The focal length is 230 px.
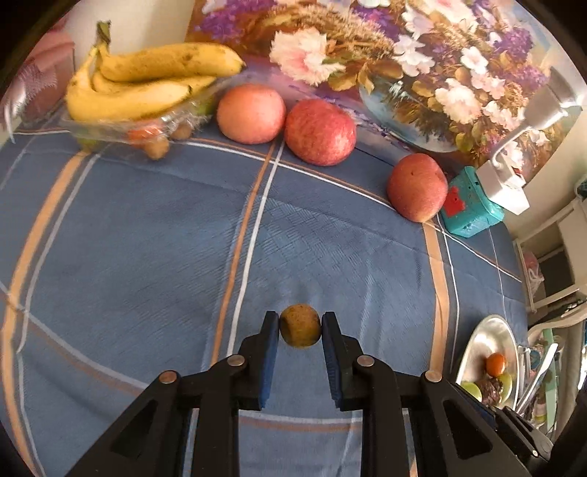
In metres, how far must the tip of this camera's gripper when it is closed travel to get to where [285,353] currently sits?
0.039

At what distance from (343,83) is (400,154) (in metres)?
0.127

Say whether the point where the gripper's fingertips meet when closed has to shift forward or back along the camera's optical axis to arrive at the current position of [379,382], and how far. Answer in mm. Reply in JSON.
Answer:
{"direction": "back", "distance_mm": 66}

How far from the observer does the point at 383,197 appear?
244 millimetres

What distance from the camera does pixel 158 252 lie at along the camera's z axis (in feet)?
0.481

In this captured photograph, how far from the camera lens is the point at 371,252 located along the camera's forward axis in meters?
0.203

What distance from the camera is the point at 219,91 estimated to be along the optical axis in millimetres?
169

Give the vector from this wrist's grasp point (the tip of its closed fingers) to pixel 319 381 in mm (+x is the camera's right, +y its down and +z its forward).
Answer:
(17, 57, 19)

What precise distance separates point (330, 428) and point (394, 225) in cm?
20.7

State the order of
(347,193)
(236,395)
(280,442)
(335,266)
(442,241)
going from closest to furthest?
(236,395)
(280,442)
(335,266)
(347,193)
(442,241)

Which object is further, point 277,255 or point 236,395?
point 277,255

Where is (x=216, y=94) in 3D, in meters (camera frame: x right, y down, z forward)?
(-0.079, -0.161, 0.169)

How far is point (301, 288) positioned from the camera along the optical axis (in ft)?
0.562

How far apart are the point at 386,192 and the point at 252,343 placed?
0.231m

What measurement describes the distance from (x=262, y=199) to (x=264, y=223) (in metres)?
0.024

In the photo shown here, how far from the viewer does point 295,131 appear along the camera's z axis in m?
0.199

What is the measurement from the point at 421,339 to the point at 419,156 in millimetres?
195

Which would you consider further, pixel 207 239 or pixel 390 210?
pixel 390 210

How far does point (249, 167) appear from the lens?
0.199 m

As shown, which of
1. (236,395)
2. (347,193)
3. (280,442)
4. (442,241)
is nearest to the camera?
(236,395)

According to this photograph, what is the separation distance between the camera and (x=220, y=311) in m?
0.148

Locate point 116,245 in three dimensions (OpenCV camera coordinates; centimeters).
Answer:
(-14.2, -1.0, 13.6)

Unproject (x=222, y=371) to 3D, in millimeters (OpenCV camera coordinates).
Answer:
(-27, 41, 70)

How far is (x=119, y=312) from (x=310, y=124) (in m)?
0.228

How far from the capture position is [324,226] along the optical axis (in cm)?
19.8

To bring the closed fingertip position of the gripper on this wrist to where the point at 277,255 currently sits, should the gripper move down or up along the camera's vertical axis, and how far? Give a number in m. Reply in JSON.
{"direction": "up", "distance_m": 0.037}

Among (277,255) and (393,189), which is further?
(393,189)
